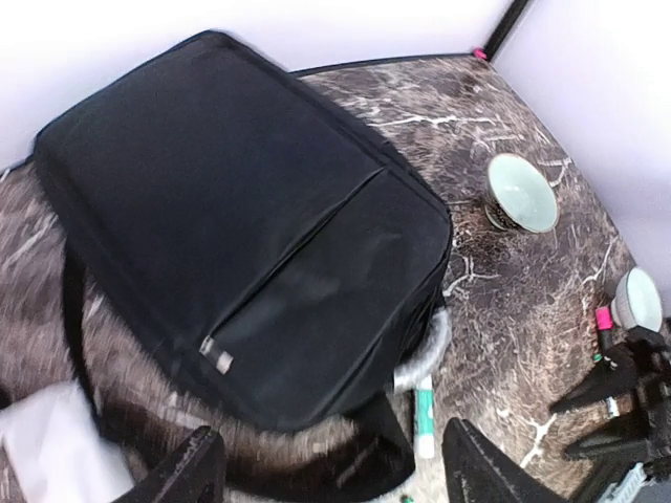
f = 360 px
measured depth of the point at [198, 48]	36.4 cm
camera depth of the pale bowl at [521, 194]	44.5 cm
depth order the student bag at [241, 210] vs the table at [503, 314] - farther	The table
